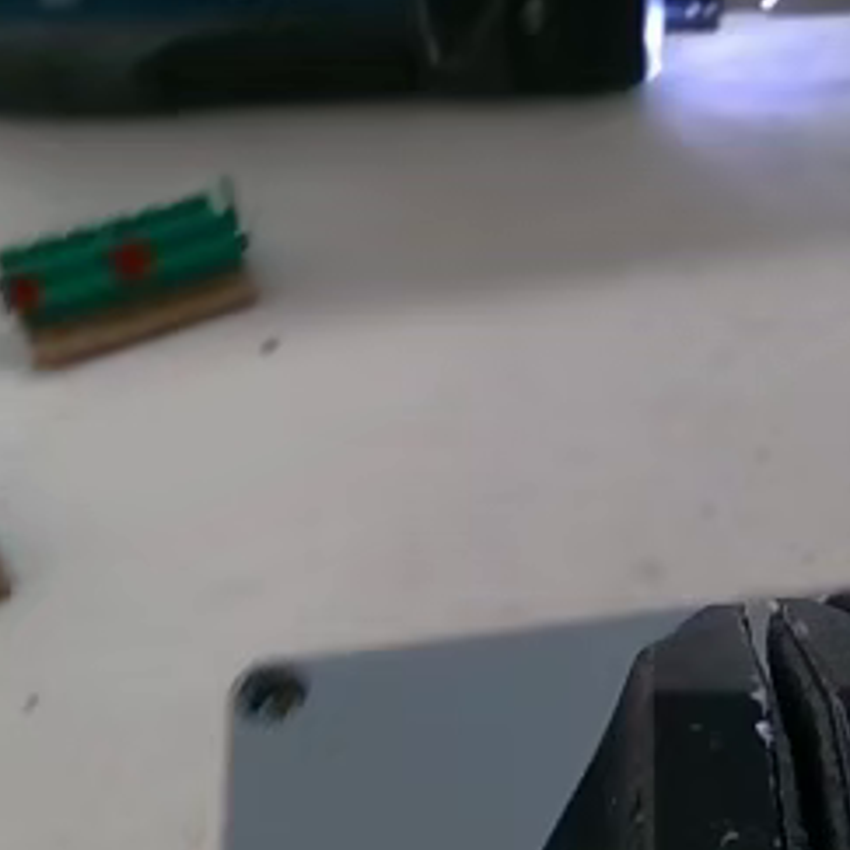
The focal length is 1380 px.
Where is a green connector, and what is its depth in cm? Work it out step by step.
Location: (124, 260)
Endpoints: (0, 297), (238, 226)
Size in the image = sqrt((238 - 0)^2 + (297 - 226)^2) = 248 px
Actual size ≈ 4.7 cm
Distance from the camera = focal length * actual size / size in the image = 1380 * 4.7 / 248 = 26.2 cm
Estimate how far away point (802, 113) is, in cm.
33.1
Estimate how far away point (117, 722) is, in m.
0.21
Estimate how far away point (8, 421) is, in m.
0.26
